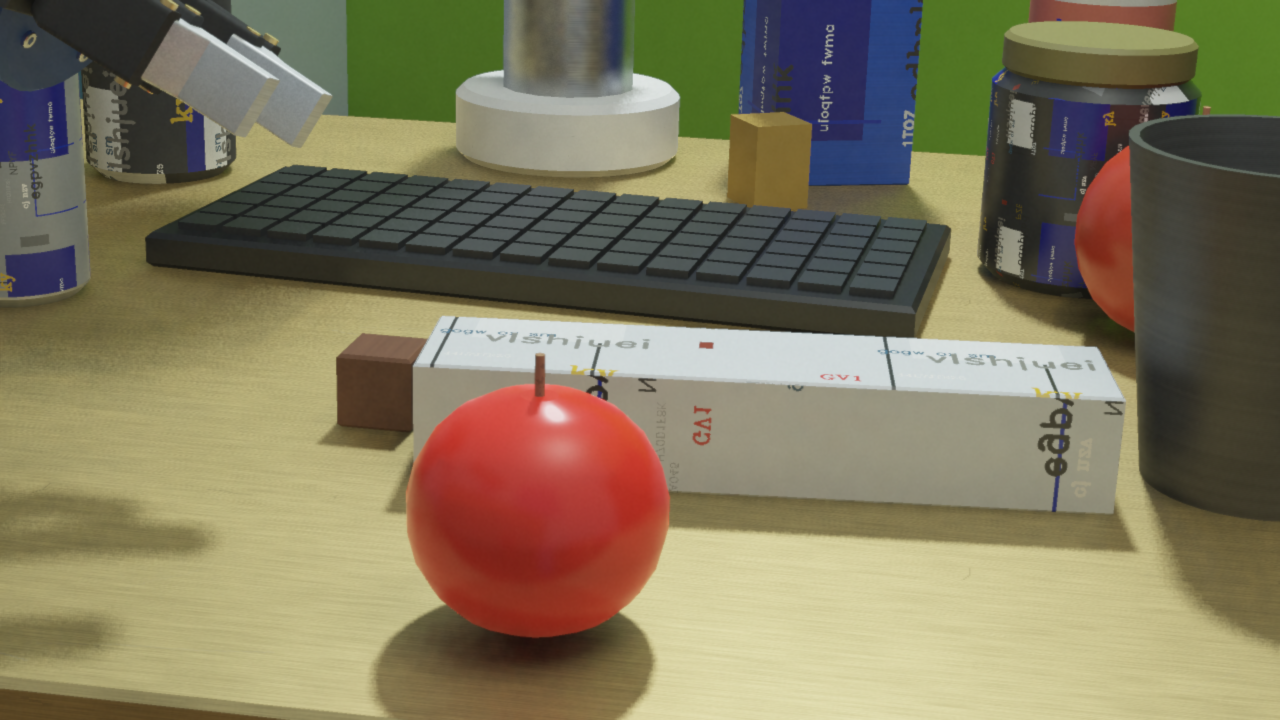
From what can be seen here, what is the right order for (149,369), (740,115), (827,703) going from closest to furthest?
(827,703)
(149,369)
(740,115)

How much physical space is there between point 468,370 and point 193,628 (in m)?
0.12

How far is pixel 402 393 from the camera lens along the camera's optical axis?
593 millimetres

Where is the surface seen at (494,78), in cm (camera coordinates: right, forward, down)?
(-7.4, 98.7, -14.3)

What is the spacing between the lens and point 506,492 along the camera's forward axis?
1.434 feet

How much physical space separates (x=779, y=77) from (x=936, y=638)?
0.48 meters

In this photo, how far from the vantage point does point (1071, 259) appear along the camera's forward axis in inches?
29.63

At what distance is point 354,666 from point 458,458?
0.179ft

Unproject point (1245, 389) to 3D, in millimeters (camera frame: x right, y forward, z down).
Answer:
(167, 537, 8)

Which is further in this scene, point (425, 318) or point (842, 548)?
point (425, 318)

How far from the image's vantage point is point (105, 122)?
0.89m

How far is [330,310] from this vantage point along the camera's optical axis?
2.352 ft

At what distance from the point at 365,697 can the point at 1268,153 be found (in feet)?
1.07

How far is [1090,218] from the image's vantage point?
0.69 m

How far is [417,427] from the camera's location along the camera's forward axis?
1.823 ft

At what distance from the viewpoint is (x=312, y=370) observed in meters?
0.65

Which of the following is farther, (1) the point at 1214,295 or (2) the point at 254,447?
(2) the point at 254,447
